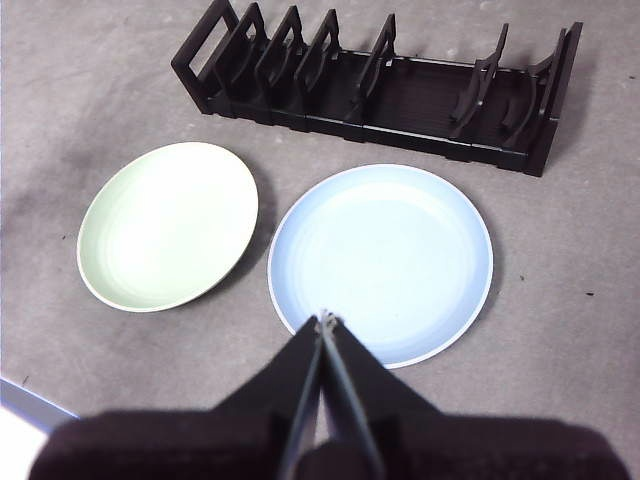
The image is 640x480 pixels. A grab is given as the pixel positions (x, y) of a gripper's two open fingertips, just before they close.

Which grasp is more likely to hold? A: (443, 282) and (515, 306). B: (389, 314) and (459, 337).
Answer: A

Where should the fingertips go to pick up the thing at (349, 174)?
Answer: [[456, 268], [505, 275]]

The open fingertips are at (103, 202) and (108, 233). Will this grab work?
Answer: No

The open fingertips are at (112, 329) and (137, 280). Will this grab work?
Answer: Yes

